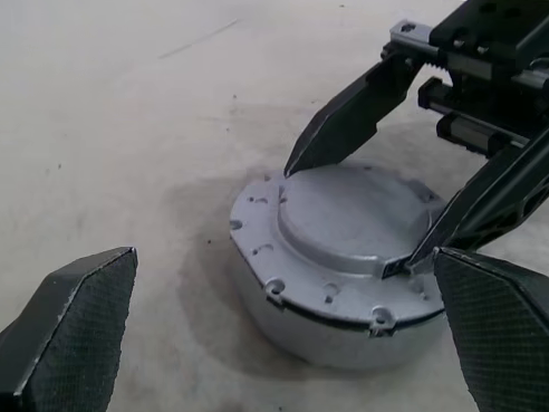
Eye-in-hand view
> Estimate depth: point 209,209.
21.7cm
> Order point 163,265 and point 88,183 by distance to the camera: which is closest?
Point 163,265
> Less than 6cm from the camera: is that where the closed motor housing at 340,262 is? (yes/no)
No
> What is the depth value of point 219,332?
16.4cm
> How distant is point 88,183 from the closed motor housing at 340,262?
14.3cm
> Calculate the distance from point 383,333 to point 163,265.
9.7cm
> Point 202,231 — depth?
20.4cm
